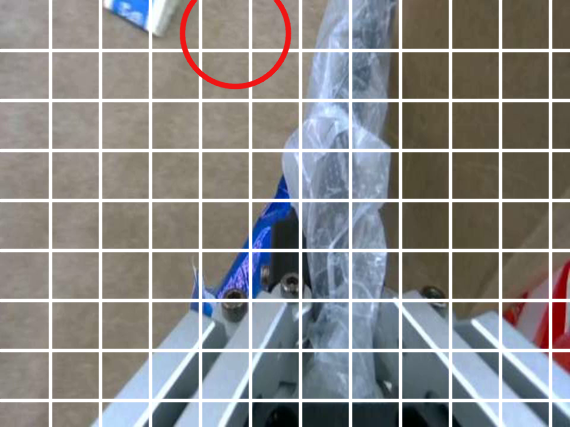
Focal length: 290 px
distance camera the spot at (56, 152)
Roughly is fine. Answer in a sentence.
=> It's roughly 0.44 m from the lens.
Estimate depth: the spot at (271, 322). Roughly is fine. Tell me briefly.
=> 0.08 m, roughly.
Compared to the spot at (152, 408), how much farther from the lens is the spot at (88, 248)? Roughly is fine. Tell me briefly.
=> by 0.34 m
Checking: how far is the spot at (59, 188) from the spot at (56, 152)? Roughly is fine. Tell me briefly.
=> Estimated: 0.05 m.
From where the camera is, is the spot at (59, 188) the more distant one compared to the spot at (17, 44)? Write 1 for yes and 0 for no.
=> 0
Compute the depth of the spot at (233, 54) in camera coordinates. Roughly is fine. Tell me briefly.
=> Estimated at 0.55 m.
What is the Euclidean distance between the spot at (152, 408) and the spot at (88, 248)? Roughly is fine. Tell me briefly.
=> Best guess: 0.42 m.
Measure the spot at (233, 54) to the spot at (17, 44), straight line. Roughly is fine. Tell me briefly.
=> Looks like 0.36 m.
